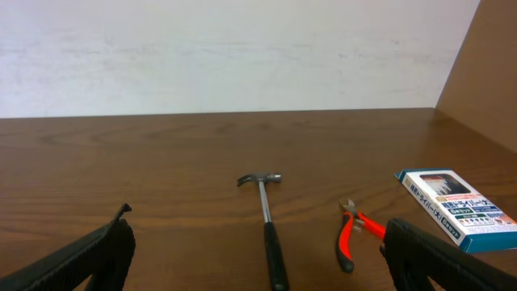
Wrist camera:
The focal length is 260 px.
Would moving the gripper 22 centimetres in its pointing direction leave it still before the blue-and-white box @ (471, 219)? no
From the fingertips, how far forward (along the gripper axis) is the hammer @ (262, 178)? approx. 26.0 centimetres
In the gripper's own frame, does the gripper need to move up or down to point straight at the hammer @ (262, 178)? down
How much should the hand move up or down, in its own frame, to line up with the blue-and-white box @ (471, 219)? down by 13.8 centimetres
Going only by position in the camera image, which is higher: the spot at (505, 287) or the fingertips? the fingertips
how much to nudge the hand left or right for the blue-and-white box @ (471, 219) right by 25.4 centimetres
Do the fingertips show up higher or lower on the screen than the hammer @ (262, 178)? lower
